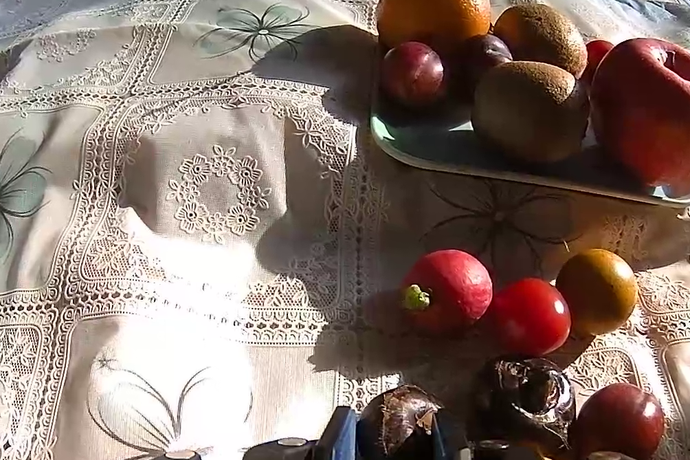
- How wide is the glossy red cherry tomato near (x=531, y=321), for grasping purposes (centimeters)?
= 3.1
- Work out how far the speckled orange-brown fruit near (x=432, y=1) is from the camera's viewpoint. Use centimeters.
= 24.7
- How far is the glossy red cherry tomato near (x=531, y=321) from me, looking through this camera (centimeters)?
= 20.0
